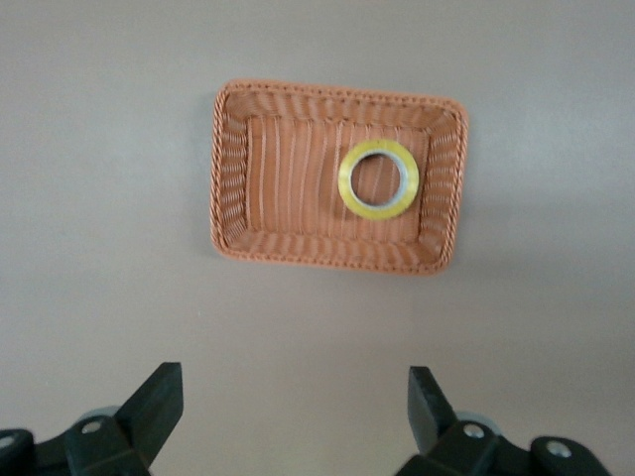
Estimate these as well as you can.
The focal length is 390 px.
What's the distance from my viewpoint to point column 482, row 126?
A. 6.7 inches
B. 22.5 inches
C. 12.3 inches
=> B. 22.5 inches
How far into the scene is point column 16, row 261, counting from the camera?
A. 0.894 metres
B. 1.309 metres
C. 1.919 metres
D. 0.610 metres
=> D. 0.610 metres
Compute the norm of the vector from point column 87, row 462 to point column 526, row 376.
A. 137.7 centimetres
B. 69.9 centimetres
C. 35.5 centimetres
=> B. 69.9 centimetres
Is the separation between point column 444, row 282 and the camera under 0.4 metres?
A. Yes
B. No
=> B. No
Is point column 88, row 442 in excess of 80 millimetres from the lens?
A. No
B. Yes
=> B. Yes
